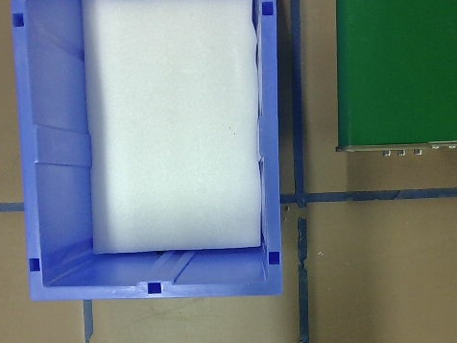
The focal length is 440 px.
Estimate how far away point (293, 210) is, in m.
0.480
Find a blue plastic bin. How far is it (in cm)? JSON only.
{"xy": [64, 269], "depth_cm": 39.0}
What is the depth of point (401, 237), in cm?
47.8
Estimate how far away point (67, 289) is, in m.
0.353
